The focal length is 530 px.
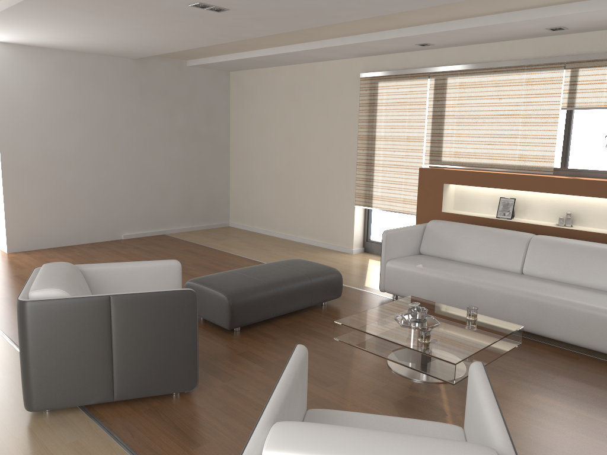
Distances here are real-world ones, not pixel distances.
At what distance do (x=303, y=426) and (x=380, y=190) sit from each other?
17.1 ft

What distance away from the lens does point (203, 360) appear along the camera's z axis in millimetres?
3569

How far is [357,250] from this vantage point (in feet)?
23.0

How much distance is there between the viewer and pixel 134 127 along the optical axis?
24.4 feet

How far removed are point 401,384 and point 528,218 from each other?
9.64 ft

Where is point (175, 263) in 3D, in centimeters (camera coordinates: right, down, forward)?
(-88, 25, 359)

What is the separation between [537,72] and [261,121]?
4148 mm

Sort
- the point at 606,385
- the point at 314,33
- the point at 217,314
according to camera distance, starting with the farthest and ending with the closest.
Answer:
the point at 314,33 → the point at 217,314 → the point at 606,385

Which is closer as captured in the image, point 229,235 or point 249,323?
point 249,323

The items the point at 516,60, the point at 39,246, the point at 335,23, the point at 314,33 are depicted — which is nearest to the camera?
the point at 335,23

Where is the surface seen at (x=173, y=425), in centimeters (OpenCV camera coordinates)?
(-68, 104, 276)

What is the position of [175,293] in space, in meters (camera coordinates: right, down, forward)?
(-0.71, 0.37, 2.91)

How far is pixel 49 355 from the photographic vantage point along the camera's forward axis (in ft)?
8.96

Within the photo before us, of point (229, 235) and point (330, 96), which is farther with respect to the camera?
point (229, 235)

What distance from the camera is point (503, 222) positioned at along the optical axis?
17.6 feet

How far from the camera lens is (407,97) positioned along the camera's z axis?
20.0ft

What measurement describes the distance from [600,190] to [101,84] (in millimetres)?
6036

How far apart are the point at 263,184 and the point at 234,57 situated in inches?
77.3

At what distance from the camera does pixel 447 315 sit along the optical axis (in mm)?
3705

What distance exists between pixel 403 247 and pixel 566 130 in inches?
77.2

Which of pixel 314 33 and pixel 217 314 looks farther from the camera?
pixel 314 33

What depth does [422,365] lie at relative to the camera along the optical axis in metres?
3.06

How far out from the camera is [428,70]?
586 cm
